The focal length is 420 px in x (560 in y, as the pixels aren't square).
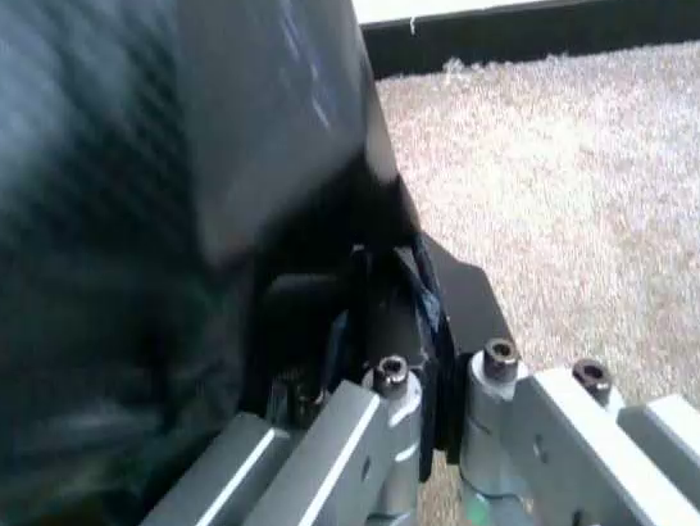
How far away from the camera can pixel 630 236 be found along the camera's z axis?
0.341 m

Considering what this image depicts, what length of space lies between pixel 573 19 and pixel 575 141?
115 millimetres

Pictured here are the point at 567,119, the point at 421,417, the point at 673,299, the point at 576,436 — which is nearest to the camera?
the point at 576,436

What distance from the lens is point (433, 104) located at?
1.474ft

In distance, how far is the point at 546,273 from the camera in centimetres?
33.8

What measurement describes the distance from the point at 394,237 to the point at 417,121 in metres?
0.341

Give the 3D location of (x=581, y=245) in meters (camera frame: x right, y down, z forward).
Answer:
(0.197, -0.011, 0.345)

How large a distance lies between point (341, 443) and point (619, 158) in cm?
41.4

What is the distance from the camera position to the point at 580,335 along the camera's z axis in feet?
1.014

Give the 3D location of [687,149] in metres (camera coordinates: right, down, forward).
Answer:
(0.318, -0.080, 0.374)

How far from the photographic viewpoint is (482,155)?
0.407 metres

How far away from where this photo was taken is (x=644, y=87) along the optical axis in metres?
0.418

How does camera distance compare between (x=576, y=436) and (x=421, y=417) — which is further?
(x=421, y=417)

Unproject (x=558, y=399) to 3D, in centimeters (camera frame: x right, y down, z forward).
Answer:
(3.7, 1.8, 7.1)

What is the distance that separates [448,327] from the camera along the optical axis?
0.323ft

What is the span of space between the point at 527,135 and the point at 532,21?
10.6 cm

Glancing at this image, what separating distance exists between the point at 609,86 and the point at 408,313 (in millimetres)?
439

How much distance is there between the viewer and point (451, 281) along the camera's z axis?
0.111m

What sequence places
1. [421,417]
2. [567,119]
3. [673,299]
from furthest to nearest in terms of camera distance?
[567,119] → [673,299] → [421,417]

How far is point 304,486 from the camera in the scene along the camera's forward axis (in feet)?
0.209

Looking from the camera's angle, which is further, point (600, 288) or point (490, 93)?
point (490, 93)

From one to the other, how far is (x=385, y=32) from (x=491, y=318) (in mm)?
409
